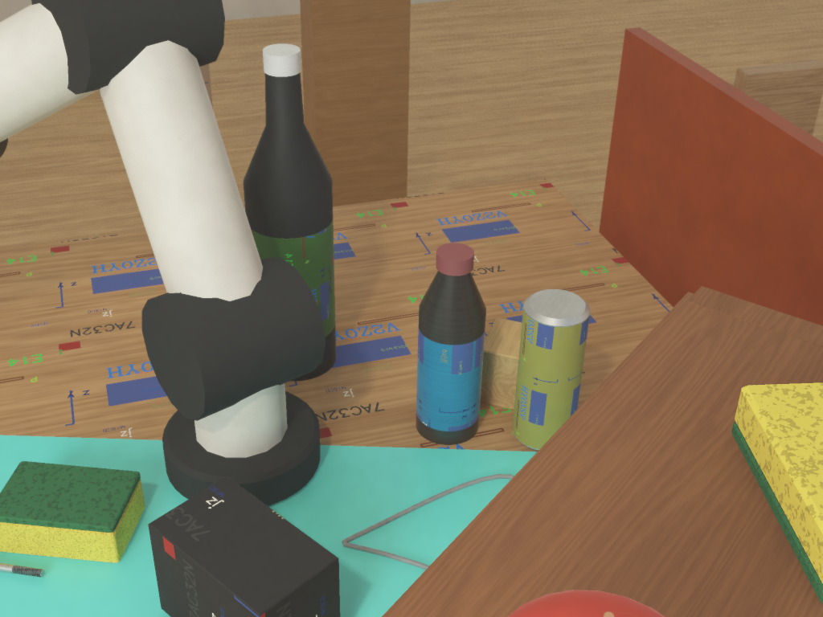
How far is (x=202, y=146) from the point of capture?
0.763 metres

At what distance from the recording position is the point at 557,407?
34.23 inches

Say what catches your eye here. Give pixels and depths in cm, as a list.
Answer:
- can (549, 364): 84.6 cm

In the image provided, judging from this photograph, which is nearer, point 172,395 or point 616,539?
point 616,539

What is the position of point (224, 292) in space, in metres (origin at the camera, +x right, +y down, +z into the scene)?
(-0.136, -0.012, 0.773)

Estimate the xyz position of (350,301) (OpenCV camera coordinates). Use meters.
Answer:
(-0.064, -0.007, 1.096)

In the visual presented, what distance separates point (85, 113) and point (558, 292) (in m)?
2.804

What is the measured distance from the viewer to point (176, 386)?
2.616 feet

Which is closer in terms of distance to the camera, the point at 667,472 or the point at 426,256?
the point at 667,472

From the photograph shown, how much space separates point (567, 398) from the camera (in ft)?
2.849

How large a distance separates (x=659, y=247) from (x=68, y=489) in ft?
2.547

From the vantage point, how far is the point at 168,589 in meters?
0.723

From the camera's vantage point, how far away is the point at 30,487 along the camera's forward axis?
795 mm

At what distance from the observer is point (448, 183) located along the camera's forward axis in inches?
116.99

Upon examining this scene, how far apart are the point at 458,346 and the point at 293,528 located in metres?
0.221

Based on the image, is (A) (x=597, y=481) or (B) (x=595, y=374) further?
(B) (x=595, y=374)

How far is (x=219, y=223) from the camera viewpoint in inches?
30.31

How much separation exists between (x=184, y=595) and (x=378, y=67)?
5.792 ft
